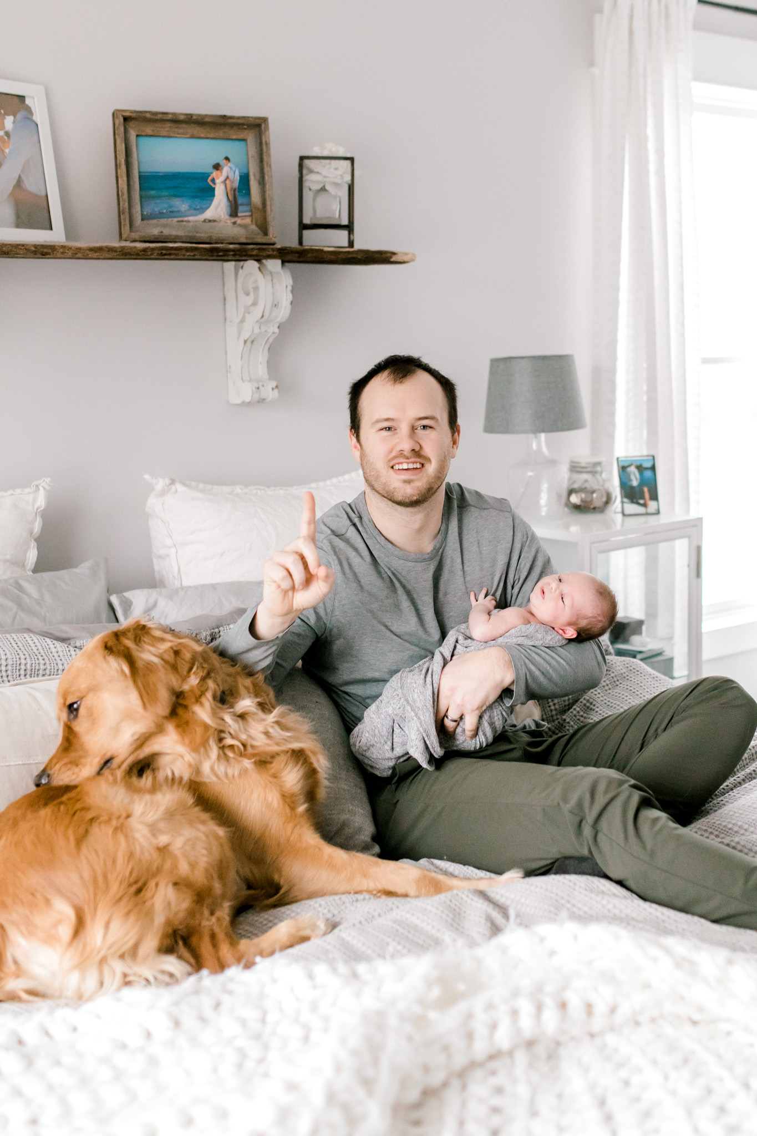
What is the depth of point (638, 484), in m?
3.221
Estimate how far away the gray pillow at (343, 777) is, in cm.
151.4
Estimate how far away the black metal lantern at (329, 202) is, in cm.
249.8
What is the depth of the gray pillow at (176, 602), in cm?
192.1
